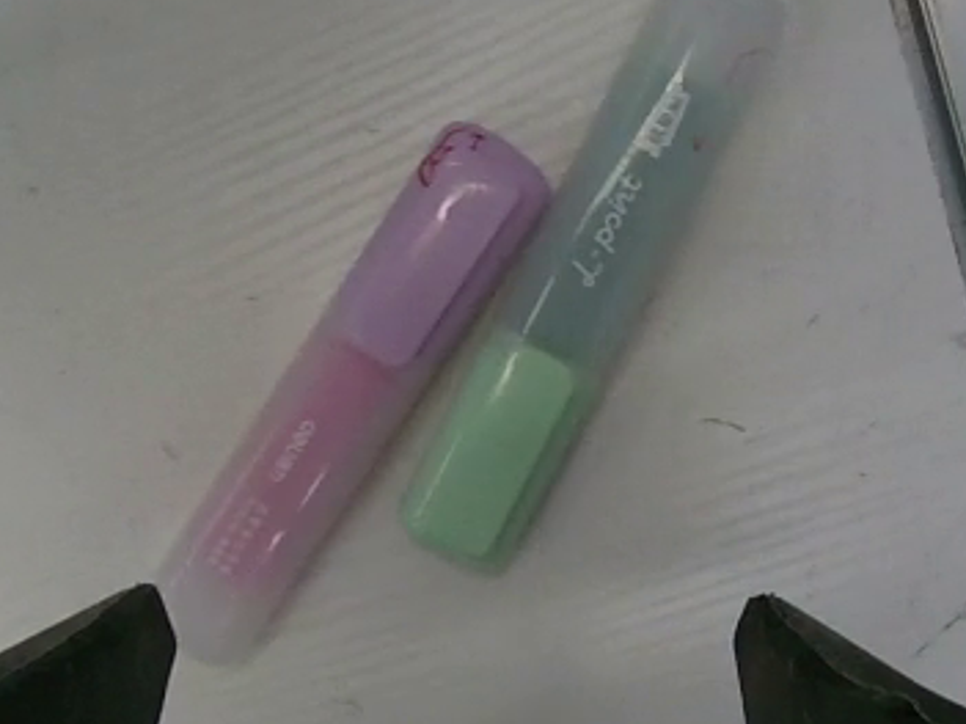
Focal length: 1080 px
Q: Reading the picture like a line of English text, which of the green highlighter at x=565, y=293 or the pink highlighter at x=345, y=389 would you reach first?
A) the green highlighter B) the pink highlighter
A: B
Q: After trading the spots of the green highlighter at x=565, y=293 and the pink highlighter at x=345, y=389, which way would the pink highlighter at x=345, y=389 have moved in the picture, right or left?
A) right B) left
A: A
